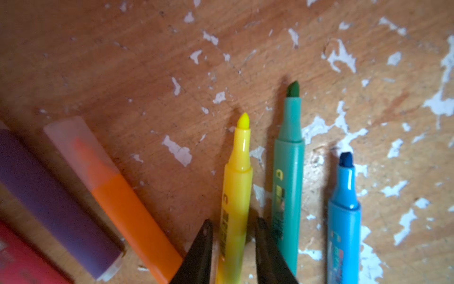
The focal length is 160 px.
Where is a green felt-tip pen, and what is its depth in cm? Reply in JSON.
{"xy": [287, 177], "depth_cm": 7.9}
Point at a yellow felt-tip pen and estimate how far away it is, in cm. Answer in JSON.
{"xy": [236, 187], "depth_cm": 7.9}
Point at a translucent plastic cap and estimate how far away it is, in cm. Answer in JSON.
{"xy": [79, 145], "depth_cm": 8.1}
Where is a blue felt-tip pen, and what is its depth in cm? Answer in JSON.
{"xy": [344, 221], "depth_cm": 8.2}
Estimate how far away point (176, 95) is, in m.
0.084
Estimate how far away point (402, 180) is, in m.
0.089
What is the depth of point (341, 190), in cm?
8.2
